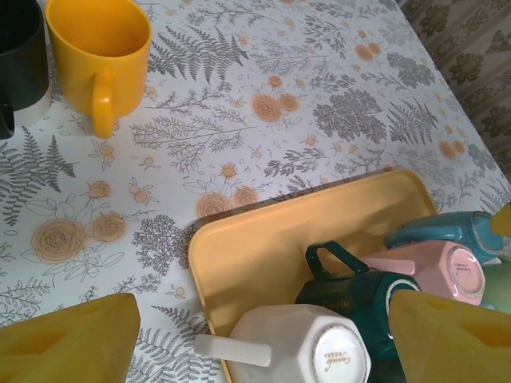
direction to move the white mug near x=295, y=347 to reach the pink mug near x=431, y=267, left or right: right
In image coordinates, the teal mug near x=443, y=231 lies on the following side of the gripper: right.
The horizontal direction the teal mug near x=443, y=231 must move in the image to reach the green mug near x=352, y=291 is left.
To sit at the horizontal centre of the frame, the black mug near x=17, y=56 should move right.
